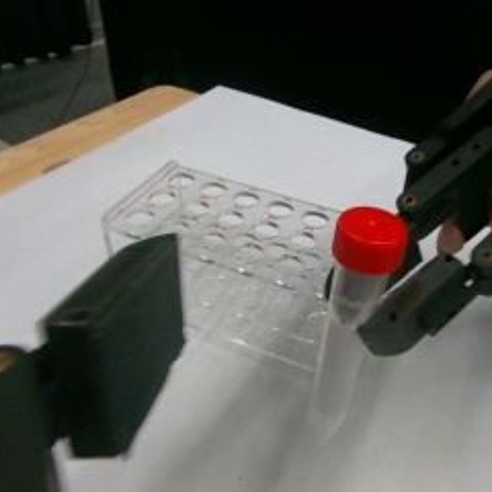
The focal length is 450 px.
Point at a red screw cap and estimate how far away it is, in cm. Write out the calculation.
Position in the image: (370, 240)
Endpoints: (334, 233), (405, 247)
Apparent size = sqrt((405 - 334)**2 + (247 - 233)**2) = 72 px
Physical size ~ 2.0 cm
Distance from the camera = focal length * physical size / apparent size = 450 * 2.0 / 72 = 12.5 cm
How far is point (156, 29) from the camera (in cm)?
136.3
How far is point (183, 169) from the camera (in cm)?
30.7
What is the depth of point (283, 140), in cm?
51.2
